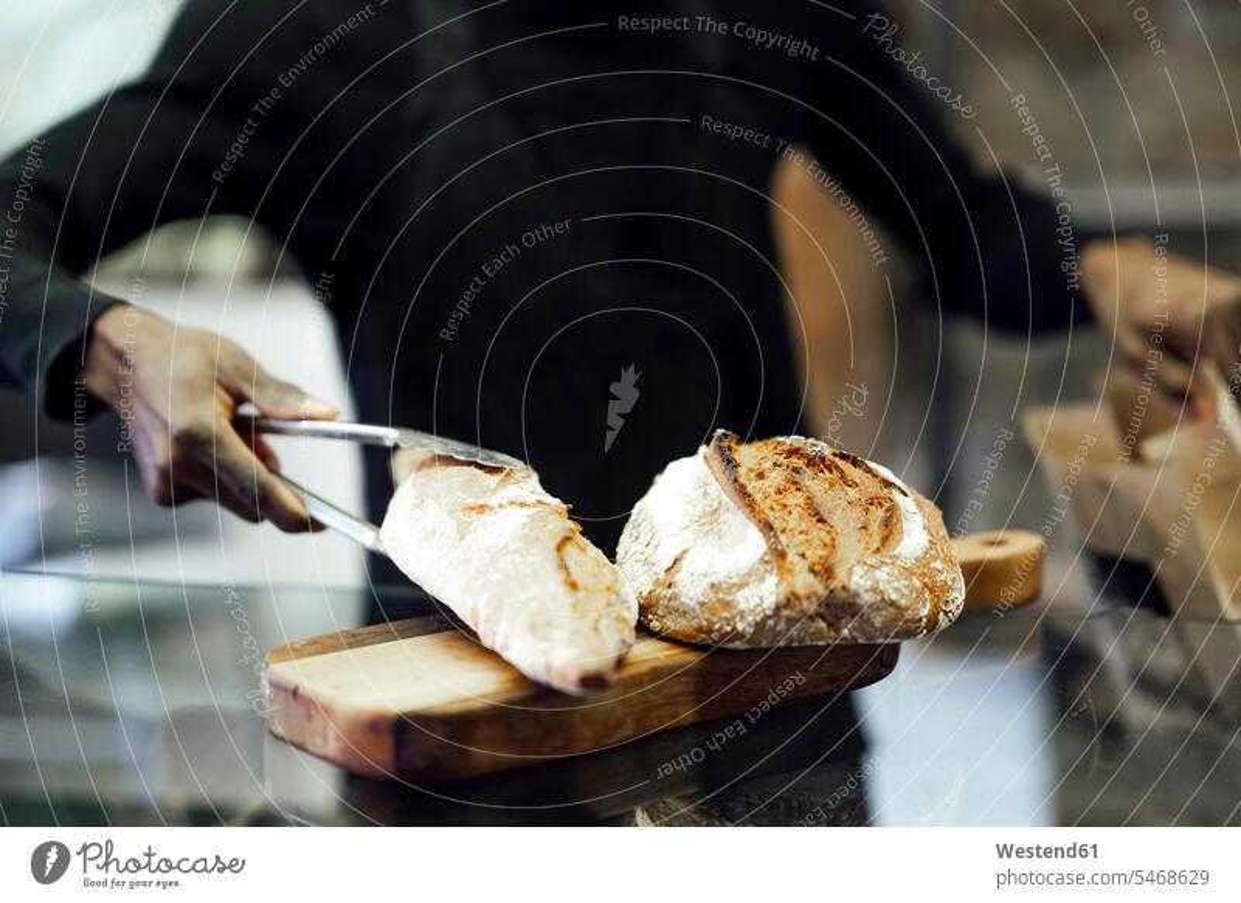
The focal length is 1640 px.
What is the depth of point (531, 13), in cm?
104.1
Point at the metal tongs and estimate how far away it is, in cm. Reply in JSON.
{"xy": [363, 438], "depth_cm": 101.2}
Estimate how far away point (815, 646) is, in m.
0.94
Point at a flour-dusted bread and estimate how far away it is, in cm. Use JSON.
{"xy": [788, 550], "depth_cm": 91.5}
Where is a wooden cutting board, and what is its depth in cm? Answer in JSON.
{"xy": [518, 719], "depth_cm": 87.1}
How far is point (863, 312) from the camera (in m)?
1.16
